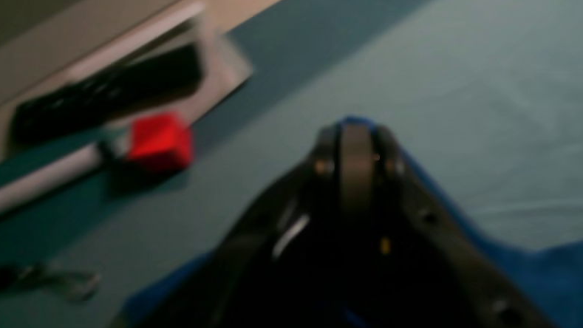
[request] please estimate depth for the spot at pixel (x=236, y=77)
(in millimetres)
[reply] Its depth is about 324 millimetres.
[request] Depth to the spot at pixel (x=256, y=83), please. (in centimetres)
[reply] It's roughly 32.1 centimetres from the lens.
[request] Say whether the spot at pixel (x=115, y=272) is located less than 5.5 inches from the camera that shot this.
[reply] no
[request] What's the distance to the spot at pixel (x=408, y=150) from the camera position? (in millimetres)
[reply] It's about 271 millimetres away.
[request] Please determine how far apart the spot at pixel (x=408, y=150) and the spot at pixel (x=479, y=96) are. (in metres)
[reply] Roughly 0.067 metres.
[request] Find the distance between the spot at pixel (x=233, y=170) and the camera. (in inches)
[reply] About 11.6 inches.
